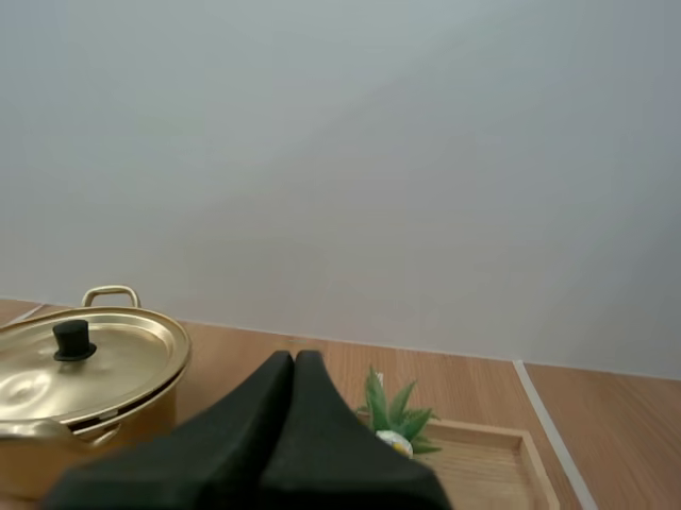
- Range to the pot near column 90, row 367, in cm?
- 30.4 cm
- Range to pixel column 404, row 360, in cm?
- 48.0 cm
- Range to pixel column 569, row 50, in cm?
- 37.9 cm
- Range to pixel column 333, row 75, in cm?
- 41.2 cm
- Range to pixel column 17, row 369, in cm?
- 30.0 cm
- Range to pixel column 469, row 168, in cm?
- 42.6 cm
